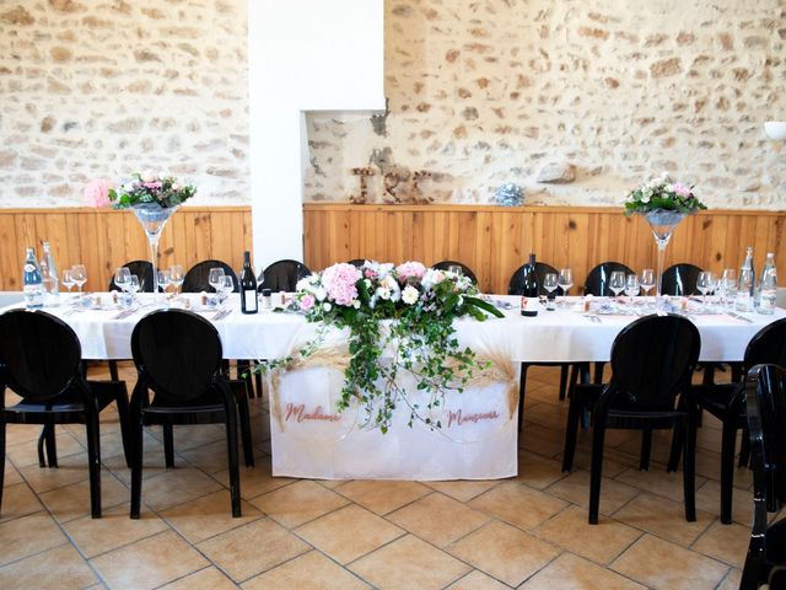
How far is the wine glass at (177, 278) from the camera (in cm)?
365.2
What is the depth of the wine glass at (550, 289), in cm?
352.9
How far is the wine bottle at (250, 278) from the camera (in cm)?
325.8
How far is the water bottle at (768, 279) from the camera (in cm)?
347.3
